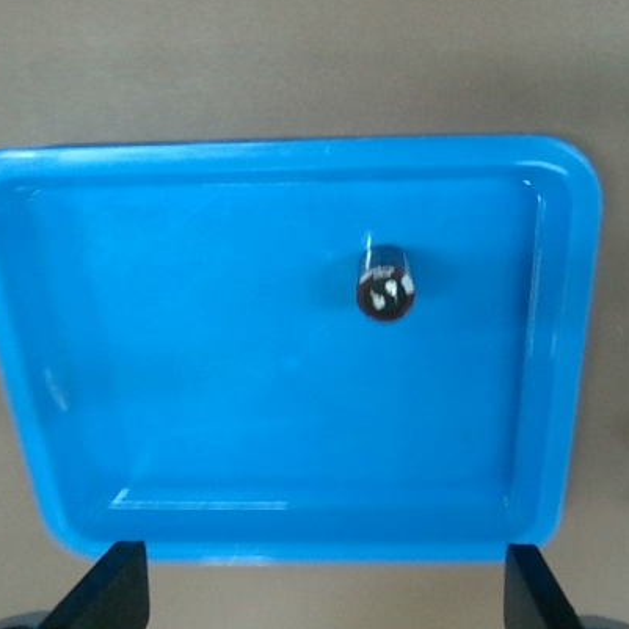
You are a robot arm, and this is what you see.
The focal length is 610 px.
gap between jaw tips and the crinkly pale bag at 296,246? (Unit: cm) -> I'd need a view that shows the crinkly pale bag, and this one doesn't.
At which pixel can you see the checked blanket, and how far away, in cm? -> No checked blanket in view, so I can't say.
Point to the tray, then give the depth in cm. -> 281,151, 29.8 cm
